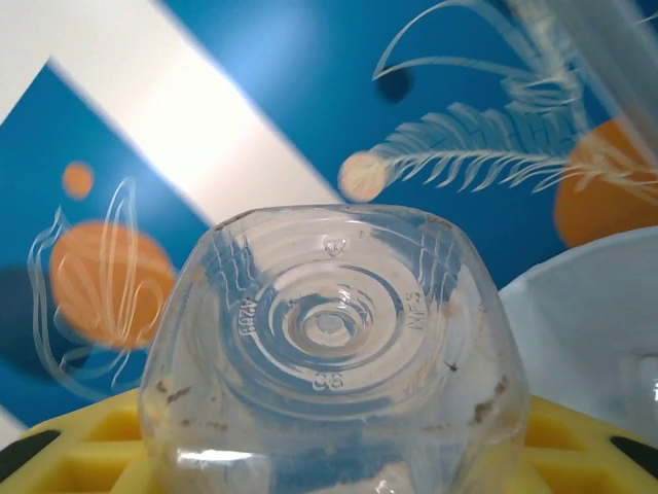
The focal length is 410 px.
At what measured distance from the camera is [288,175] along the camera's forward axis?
0.43 m

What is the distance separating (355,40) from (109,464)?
40.4 cm

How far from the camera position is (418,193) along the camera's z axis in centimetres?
42.1

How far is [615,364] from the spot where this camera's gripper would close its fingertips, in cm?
36.1

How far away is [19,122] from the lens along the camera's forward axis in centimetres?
43.4

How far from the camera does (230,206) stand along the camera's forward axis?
0.44 m

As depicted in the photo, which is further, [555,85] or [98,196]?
[98,196]

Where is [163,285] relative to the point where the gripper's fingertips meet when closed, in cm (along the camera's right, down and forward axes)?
(-19.3, 1.2, 37.9)

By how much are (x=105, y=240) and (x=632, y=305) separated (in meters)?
0.53

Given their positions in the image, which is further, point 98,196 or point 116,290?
point 116,290

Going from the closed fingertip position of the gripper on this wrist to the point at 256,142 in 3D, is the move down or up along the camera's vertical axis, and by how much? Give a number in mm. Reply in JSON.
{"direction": "up", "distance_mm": 142}

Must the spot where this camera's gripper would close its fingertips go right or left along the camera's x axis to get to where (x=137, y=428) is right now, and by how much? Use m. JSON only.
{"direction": "left", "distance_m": 0.035}

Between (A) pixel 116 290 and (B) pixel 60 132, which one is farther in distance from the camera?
(A) pixel 116 290

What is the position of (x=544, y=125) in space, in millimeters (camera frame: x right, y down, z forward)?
(213, -120, 393)

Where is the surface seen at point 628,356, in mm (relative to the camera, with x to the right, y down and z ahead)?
(258, 93, 341)

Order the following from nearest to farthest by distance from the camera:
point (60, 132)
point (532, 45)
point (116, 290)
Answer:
point (532, 45), point (60, 132), point (116, 290)

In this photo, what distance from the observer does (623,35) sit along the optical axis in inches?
13.27

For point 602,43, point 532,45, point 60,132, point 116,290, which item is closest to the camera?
point 602,43

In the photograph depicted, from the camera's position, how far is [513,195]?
16.32 inches

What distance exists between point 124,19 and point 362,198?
0.30m

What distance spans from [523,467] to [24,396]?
0.67m

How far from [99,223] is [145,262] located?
0.07m

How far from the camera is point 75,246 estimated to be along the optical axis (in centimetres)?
46.9

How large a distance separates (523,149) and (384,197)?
14.6 cm

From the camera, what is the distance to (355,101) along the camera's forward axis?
0.40m

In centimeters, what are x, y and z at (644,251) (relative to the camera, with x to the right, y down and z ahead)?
(23.6, 0.3, 29.7)

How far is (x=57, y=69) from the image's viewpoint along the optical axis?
41.6cm
